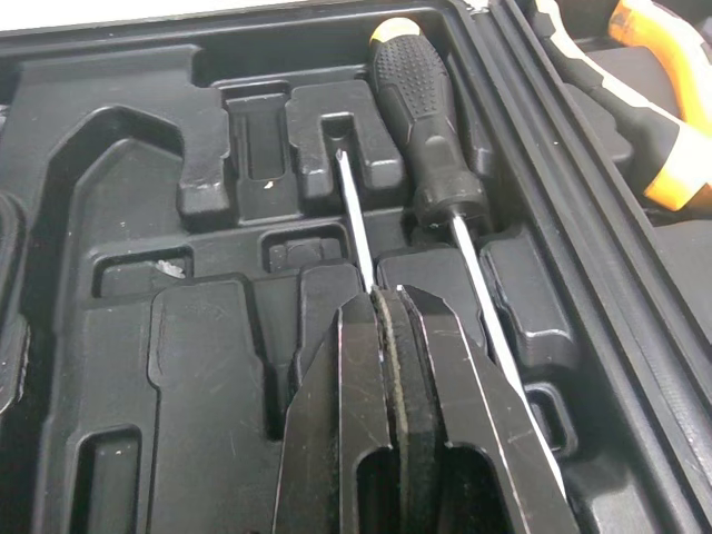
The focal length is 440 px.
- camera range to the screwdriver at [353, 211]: 125 millimeters.
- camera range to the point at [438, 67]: 143 millimeters.
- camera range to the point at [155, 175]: 139 millimeters.
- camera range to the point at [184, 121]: 139 millimeters.
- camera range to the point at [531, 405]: 105 millimeters.
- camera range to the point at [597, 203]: 111 millimeters.
